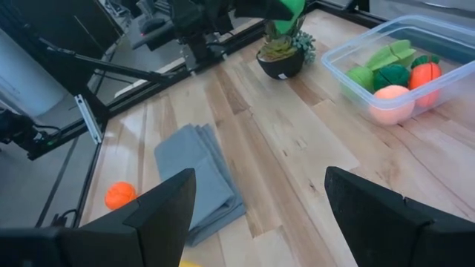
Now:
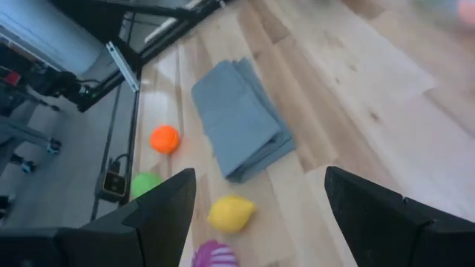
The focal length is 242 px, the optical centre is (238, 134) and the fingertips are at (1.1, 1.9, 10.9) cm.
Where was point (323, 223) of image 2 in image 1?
out of view
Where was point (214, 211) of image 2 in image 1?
out of view
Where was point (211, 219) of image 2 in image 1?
out of view
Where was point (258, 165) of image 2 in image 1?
[210, 228]
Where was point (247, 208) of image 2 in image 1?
out of view
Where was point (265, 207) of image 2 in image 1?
out of view
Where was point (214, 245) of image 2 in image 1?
out of view
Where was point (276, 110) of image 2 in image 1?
[231, 176]
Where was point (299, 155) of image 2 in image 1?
[249, 220]
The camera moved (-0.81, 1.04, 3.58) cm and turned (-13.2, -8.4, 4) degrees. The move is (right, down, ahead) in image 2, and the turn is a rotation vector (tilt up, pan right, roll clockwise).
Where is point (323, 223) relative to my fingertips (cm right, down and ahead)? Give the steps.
Match in image 1: out of view, so can't triangulate
Depth ≈ 25.5 cm
Right of the camera = (x - centre x) * depth / focal length = (323 - 238) * 25.5 / 242 = 9.0 cm
Down from the camera = (y - centre y) * depth / focal length = (223 - 134) * 25.5 / 242 = 9.4 cm
From the fingertips = (right, down, depth) - fingertips = (9.0, 9.4, 25.5) - (1.1, 1.9, 10.9) = (7.9, 7.5, 14.6) cm
If I closed now, would that point be between the fingertips? no
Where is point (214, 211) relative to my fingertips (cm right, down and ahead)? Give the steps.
Match in image 1: out of view, so can't triangulate
Depth ≈ 29.0 cm
Right of the camera = (x - centre x) * depth / focal length = (214 - 238) * 29.0 / 242 = -2.9 cm
Down from the camera = (y - centre y) * depth / focal length = (211 - 134) * 29.0 / 242 = 9.2 cm
From the fingertips = (right, down, depth) - fingertips = (-2.9, 9.2, 29.0) - (1.1, 1.9, 10.9) = (-4.0, 7.3, 18.1) cm
If I closed now, would that point be between the fingertips? no
